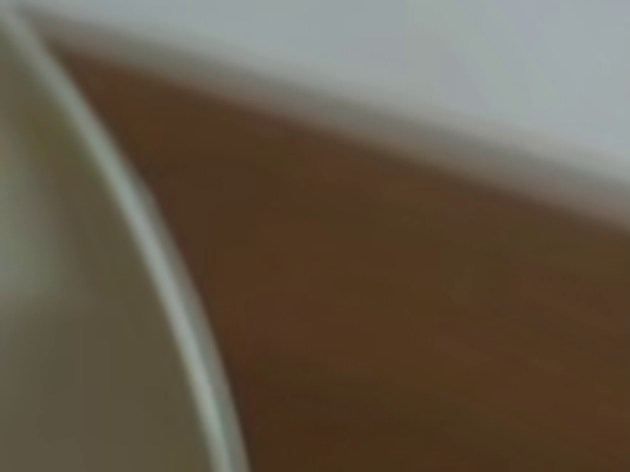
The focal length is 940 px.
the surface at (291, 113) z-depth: 0.463 metres
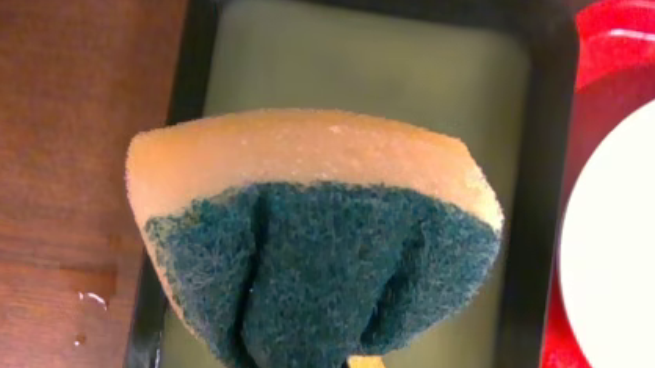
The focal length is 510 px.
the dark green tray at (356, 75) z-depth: 0.281 metres
